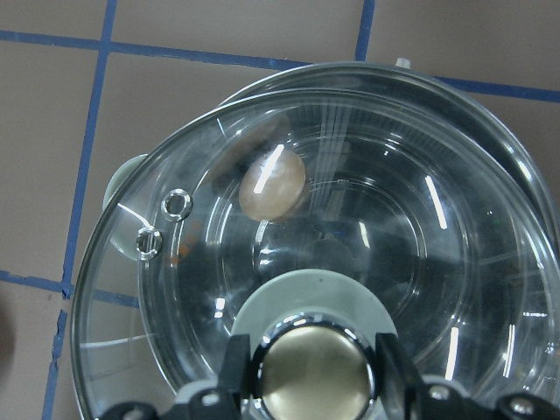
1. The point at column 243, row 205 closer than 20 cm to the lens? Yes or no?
no
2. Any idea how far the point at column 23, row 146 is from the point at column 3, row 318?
17.1 cm
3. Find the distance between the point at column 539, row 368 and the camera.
19.8 cm
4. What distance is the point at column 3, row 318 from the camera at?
40.1 cm
